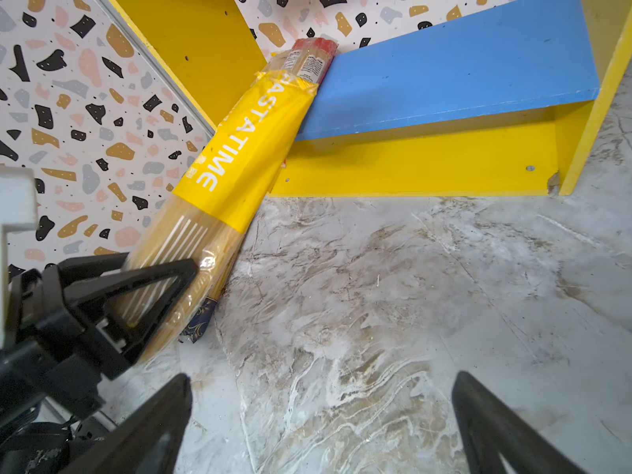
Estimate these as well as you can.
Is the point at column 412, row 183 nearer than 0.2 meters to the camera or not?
No.

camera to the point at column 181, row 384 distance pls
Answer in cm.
8.9 centimeters.

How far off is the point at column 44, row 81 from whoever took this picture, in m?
0.581 meters.

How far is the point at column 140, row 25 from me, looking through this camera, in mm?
353 millimeters.

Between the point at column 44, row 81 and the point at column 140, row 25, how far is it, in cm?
42.2 centimeters.

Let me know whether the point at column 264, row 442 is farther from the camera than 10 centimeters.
Yes.

